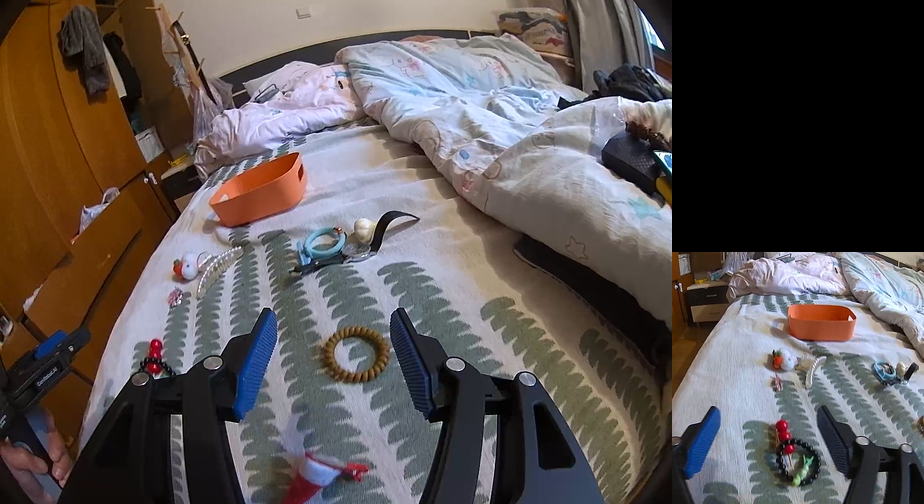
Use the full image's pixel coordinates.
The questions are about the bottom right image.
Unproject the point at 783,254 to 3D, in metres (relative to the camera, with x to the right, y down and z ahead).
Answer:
(-0.059, -0.879, 0.963)

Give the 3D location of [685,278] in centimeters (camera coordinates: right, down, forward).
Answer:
(-101.8, -93.3, 108.9)

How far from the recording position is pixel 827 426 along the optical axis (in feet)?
0.319

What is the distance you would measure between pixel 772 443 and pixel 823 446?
0.250 ft

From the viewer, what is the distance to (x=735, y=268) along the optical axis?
973mm

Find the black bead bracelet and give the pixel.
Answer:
[798,462]

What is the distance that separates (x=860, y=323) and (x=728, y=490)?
0.648 m

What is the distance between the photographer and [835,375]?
0.366 m

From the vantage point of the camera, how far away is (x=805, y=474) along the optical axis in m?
0.193

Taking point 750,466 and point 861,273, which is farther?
point 861,273

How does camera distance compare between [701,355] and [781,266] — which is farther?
[781,266]

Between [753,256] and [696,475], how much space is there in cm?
151.5

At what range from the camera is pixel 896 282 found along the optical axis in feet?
3.225

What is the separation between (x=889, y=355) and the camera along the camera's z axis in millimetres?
414

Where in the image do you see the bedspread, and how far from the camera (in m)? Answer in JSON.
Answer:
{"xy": [732, 378], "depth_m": 0.308}

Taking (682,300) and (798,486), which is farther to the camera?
(682,300)

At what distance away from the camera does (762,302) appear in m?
0.710

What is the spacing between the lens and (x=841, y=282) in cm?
89.9

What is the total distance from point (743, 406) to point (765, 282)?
29.16 inches
